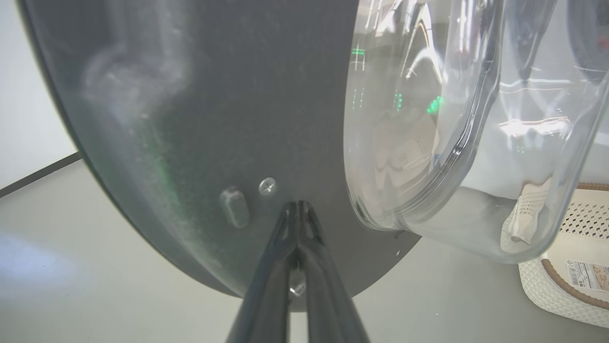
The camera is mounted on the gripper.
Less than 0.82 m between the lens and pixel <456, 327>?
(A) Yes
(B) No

(A)

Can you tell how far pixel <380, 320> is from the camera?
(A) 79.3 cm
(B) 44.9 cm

(B)

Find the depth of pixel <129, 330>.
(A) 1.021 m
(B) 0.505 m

(B)

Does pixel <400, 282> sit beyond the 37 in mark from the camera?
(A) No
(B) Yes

(A)

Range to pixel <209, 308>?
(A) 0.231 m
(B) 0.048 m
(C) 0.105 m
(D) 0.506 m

(D)

